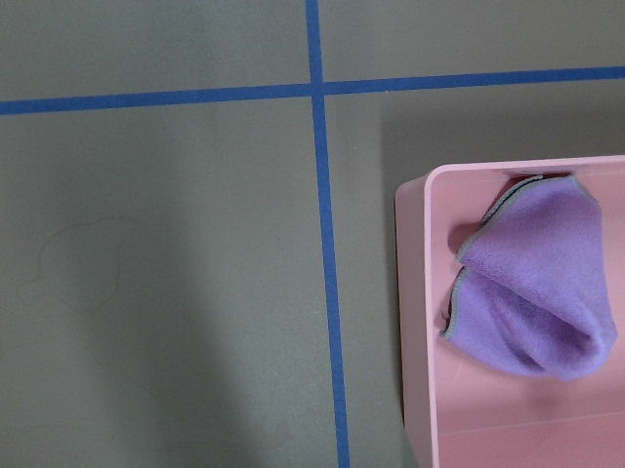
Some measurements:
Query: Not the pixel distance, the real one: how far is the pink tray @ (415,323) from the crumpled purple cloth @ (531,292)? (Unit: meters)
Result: Around 0.090 m.
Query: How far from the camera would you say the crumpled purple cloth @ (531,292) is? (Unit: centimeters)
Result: Its depth is about 33.2 cm.
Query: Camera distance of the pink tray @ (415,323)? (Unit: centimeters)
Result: Approximately 32.5 cm.
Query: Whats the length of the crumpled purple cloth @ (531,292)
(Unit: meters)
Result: Maybe 0.168 m.
